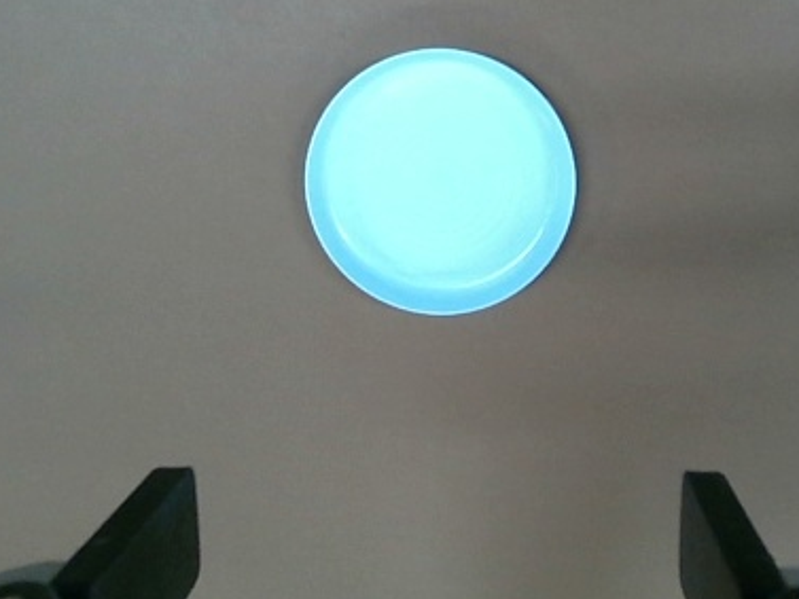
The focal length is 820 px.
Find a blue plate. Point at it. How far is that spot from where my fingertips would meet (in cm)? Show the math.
Where the fingertips would meet: pixel (438, 518), depth ≈ 16.4 cm
Blue plate: pixel (444, 178), depth ≈ 57.9 cm
Forward = object depth - fingertip depth = 57.9 - 16.4 = 41.5 cm
Right of the fingertips ≈ -2.2 cm
Down from the fingertips ≈ -8.3 cm
Distance = √(forward² + right² + down²) = √(41.5² + (-2.2)² + (-8.3)²) = 42.4 cm
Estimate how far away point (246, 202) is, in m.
0.59
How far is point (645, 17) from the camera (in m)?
0.56
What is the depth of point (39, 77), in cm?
56.9
